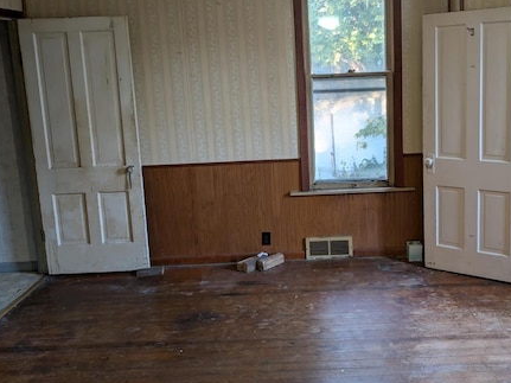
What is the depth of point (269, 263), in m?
4.227
